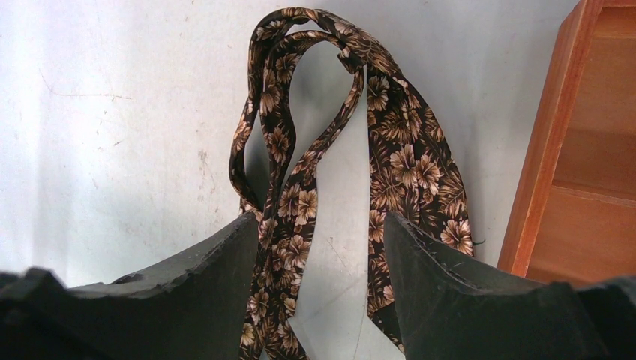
Query: Report the depth value at the surface at (544, 28). No need to be exact. Use a full sentence.
Result: The estimated depth of the surface at (544, 28) from the camera is 19 centimeters.
Query: Report the depth value at the surface at (25, 130). No need to be exact. Use a full sentence.
Result: The estimated depth of the surface at (25, 130) from the camera is 42 centimeters.
Query: Report the depth value at the surface at (526, 260). No need to be exact. Use a full sentence.
Result: The estimated depth of the surface at (526, 260) from the camera is 16 centimeters.
Query: Report the depth value at the surface at (265, 250). No need to be exact. Use a full sentence.
Result: The estimated depth of the surface at (265, 250) from the camera is 25 centimeters.
Query: Report the depth value at the surface at (511, 98). No need to be exact. Use a full sentence.
Result: The estimated depth of the surface at (511, 98) from the camera is 20 centimeters.
